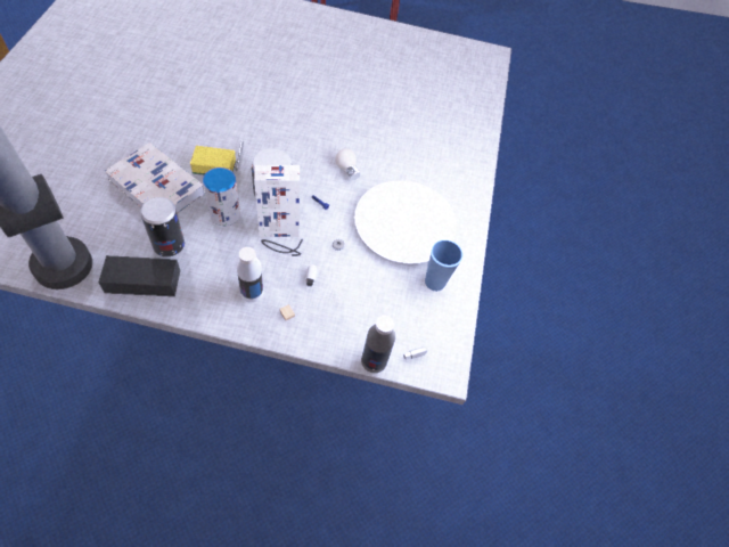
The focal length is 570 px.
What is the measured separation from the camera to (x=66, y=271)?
1.116 m

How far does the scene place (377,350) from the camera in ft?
3.346

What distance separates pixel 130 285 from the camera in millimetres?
1111

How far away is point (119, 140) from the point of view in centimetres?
135.1

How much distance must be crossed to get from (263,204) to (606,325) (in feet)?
5.291

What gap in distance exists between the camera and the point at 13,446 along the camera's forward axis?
1778 mm

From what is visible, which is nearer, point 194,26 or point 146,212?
point 146,212

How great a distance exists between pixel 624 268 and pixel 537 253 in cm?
37.3

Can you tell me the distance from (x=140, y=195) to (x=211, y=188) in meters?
0.194

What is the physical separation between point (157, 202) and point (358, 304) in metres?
0.445

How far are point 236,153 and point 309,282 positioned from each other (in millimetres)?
405

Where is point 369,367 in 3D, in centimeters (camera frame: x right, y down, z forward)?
(1.0, 17.9, 109.0)

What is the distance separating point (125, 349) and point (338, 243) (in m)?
1.106

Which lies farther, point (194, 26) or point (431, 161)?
point (194, 26)

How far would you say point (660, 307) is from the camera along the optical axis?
230.6 centimetres

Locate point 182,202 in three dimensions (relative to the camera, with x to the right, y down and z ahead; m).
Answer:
(-0.397, -0.156, 1.252)

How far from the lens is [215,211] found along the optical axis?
120.8 cm

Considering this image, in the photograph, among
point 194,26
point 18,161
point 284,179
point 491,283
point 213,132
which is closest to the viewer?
point 18,161

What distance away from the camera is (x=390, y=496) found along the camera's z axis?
1.814 m

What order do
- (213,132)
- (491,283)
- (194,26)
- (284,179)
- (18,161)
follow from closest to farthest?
(18,161) → (284,179) → (213,132) → (194,26) → (491,283)

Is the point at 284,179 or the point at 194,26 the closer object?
the point at 284,179

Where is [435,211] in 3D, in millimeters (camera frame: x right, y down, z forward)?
(164, -143, 1324)

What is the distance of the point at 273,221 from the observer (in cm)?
120.3
